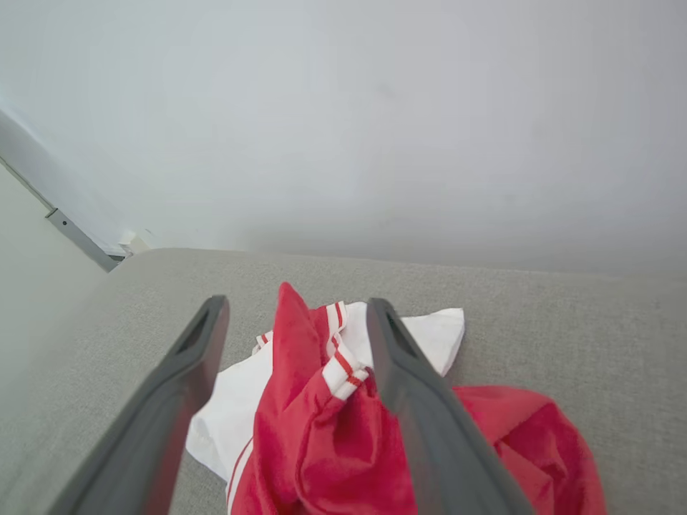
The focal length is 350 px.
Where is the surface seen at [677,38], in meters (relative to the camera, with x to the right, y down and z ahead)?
(0.267, -0.175, 0.307)

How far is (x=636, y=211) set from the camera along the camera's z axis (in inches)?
16.69

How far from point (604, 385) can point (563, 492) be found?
0.209 ft

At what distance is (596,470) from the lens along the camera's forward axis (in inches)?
6.73

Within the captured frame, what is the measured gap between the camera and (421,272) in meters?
0.34

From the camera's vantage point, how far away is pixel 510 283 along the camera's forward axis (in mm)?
286

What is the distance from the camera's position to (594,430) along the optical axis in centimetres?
18.5

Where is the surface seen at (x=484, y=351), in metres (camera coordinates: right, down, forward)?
(0.094, 0.064, 0.243)

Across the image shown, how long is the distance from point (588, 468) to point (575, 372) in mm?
56

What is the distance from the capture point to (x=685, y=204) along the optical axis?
1.341 ft

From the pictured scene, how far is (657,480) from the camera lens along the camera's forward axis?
16.0 centimetres

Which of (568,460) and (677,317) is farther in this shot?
(677,317)

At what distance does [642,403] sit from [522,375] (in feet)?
0.18

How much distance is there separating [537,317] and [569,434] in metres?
0.09

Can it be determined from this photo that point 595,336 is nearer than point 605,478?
No

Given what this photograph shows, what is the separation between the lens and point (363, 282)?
35.1 centimetres

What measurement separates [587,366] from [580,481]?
0.07 metres

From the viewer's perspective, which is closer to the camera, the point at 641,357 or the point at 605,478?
the point at 605,478

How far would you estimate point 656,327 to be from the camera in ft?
0.71

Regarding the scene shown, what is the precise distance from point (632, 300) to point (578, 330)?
0.04 m

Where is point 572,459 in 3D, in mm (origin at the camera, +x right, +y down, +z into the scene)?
(114, 101, 177)
